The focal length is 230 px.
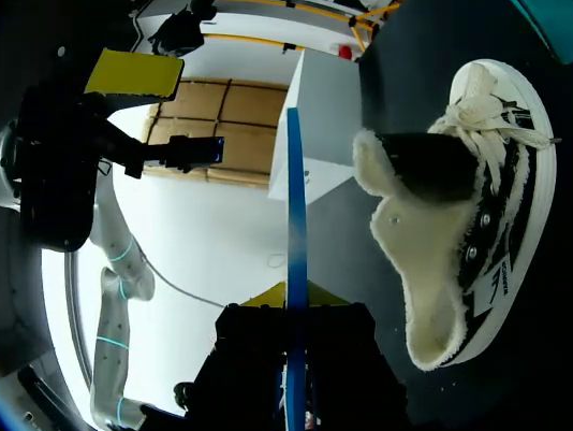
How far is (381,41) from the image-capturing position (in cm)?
33.1

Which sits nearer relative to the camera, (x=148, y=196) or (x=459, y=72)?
(x=459, y=72)

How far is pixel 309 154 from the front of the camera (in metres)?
0.388

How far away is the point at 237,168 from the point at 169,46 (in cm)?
98.4

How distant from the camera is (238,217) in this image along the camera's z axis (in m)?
1.547

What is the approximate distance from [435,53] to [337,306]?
32.3cm

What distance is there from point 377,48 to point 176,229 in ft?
5.080

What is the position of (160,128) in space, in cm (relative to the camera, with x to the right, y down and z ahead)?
(-94.0, -62.3, 139.9)

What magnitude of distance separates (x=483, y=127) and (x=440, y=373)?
224mm

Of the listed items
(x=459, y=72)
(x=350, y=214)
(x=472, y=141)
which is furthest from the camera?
(x=350, y=214)

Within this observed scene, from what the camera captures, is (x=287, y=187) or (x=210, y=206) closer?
(x=287, y=187)

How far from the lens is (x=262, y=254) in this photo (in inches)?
61.19

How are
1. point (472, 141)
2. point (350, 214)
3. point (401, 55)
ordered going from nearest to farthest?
point (472, 141) → point (401, 55) → point (350, 214)

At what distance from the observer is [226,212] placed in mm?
1537

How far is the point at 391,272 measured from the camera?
10.98 inches

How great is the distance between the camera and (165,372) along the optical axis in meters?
1.292

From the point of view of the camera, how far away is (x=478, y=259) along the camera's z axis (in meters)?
0.084

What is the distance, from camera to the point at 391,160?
0.092 m

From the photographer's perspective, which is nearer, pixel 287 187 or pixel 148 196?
pixel 287 187

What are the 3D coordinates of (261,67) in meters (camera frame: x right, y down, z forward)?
(-0.235, -1.277, 1.659)

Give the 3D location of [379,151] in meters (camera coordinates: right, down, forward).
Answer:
(0.044, -0.030, 0.098)

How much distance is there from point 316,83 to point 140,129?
5.626 ft

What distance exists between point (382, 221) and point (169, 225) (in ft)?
5.254
